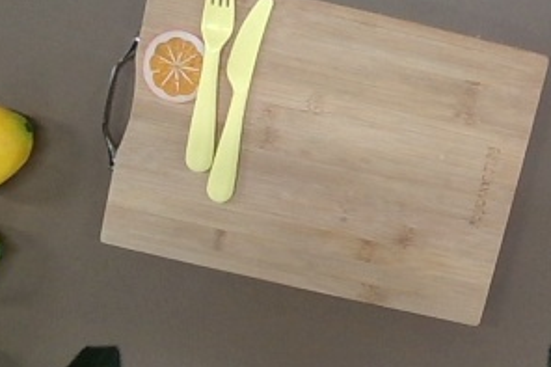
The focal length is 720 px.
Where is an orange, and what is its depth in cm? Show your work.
Location: (175, 51)
Edge pixels: (173, 30), (173, 101)
Size in the image = 101 - 30 = 71 px
Physical size ≈ 5.7 cm
Depth = focal length * physical size / size in the image = 720 * 5.7 / 71 = 57.8 cm
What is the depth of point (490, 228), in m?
0.605
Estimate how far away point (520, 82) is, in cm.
59.2
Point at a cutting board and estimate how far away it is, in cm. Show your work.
Location: (386, 125)
Edge pixels: (133, 104), (512, 192)
Size in the image = sqrt((512 - 133)^2 + (192 - 104)^2) = 389 px
Physical size ≈ 32.0 cm
Depth = focal length * physical size / size in the image = 720 * 32.0 / 389 = 59.2 cm
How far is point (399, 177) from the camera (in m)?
0.598
